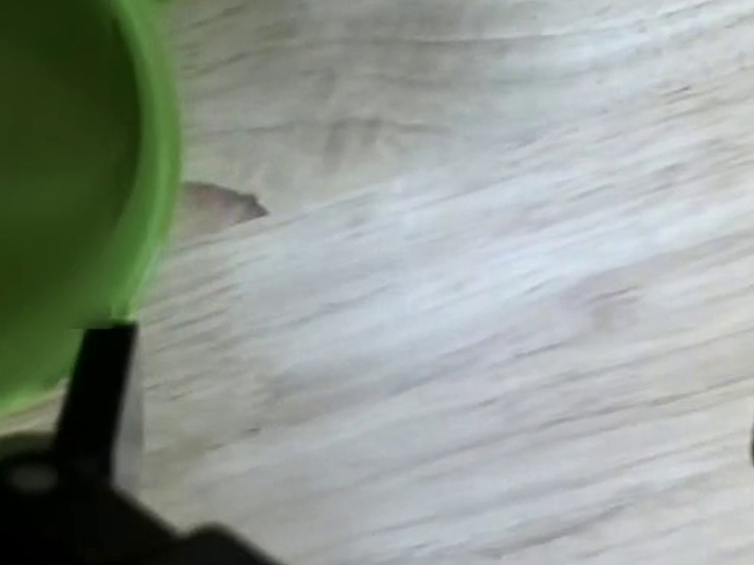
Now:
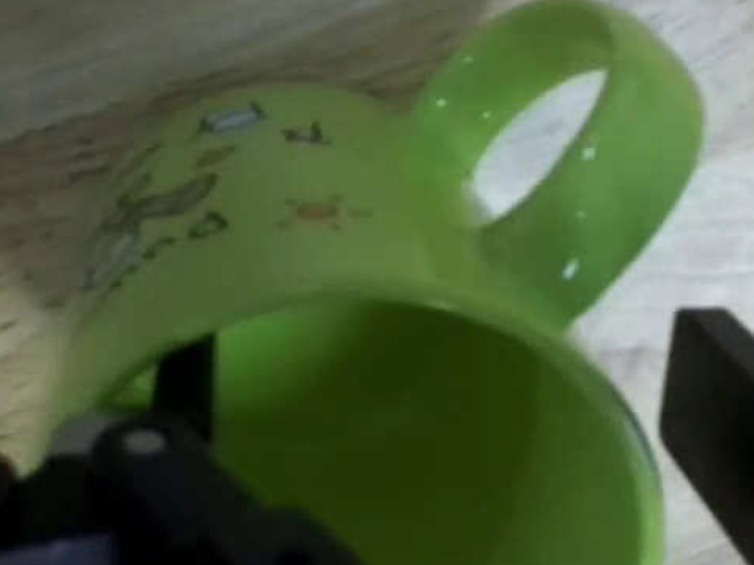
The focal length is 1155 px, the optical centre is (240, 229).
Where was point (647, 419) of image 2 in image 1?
[390, 199]
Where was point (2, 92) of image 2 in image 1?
out of view
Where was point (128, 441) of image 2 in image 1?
on the gripper
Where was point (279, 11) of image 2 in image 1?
out of view
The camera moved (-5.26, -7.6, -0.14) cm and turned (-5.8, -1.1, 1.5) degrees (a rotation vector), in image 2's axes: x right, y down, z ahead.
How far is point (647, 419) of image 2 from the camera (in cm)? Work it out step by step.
Match in image 1: (390, 199)
Lens distortion: small
With the camera's turn undone = (390, 199) rotated by (5.8, 1.1, -1.5) degrees = (412, 77)
Disparity in y = 77 - 419 = -342 px
Pixels from centre = 77 - 229 = -152 px
Depth = (focal length * move down - pixels from centre * move ahead) / disparity = (1155 * (-7.6) - (-152) * (-0.14)) / (-342) = (-8778 - 21.28) / (-342) = -8799.28 / (-342) = 25.7 cm
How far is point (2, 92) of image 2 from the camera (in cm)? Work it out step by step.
Match in image 1: out of view, so can't triangulate
Depth ~ 22.2 cm
